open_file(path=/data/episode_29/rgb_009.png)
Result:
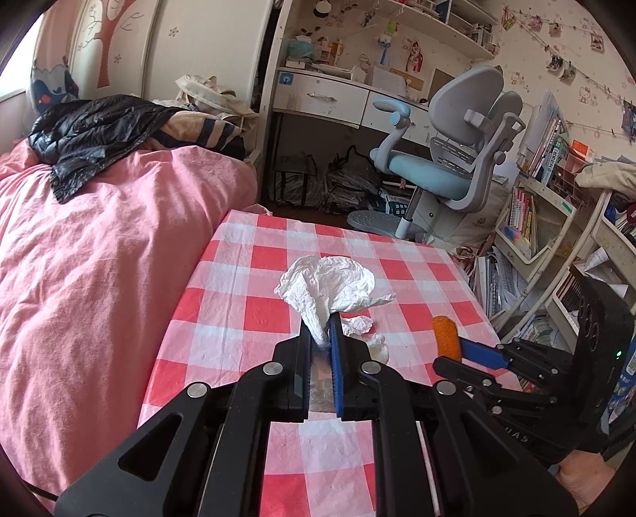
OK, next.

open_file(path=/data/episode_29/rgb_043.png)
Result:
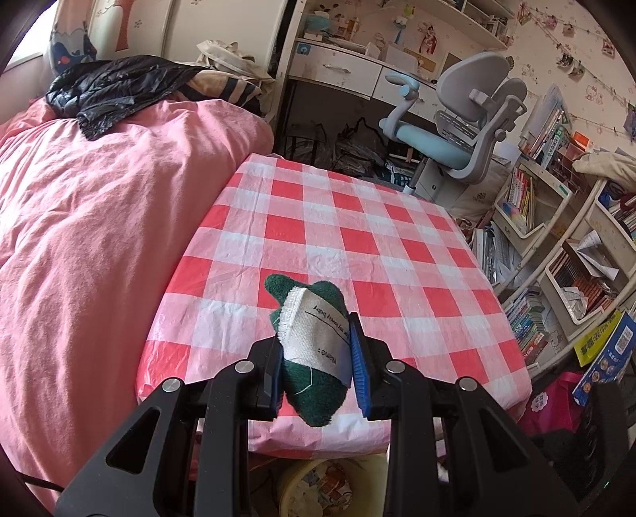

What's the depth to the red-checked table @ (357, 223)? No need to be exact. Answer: 407 millimetres
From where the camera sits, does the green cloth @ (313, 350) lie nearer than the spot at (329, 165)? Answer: yes
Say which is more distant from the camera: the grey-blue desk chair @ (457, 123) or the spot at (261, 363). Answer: the grey-blue desk chair @ (457, 123)
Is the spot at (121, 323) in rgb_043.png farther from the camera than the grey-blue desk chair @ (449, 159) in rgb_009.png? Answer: no
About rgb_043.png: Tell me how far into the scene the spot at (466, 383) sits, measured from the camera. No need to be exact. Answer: 62 millimetres
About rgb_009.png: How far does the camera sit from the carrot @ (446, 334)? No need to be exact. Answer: 180 millimetres
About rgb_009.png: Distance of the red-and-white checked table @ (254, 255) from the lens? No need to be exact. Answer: 379 millimetres
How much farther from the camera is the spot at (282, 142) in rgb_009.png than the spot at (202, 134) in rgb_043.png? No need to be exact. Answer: 1092 millimetres
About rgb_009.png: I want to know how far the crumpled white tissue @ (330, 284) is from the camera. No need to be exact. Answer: 135 millimetres
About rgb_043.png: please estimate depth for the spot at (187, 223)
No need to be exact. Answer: 285 millimetres
